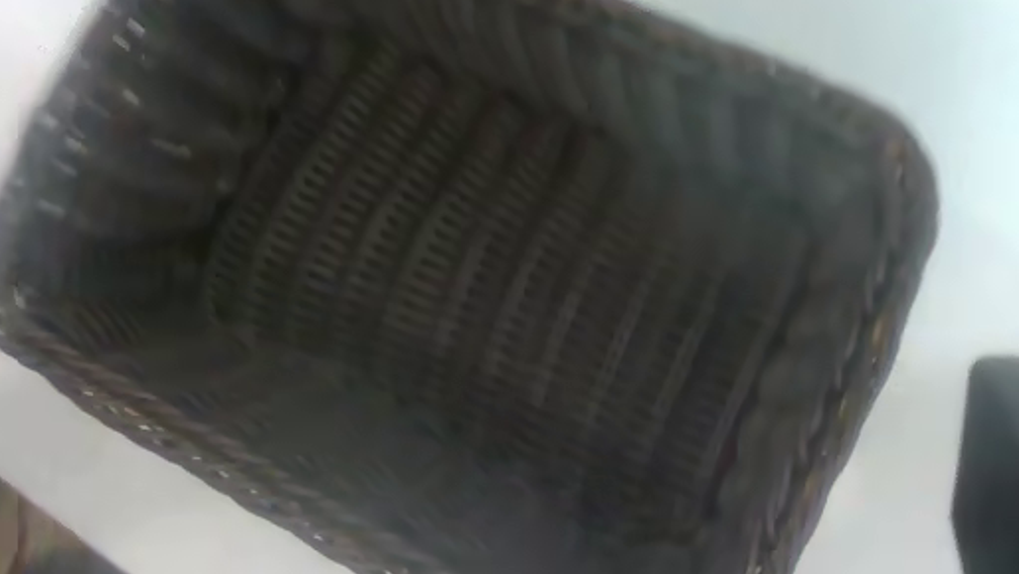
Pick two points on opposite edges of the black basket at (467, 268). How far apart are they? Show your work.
Actual size ≈ 30.6 cm
Opposite edges: (43, 103), (857, 435)
Size in pixels = √((857 - 43)² + (435 - 103)²) = 879 px
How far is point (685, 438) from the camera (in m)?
0.48
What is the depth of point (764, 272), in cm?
49.4
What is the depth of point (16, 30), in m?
0.57
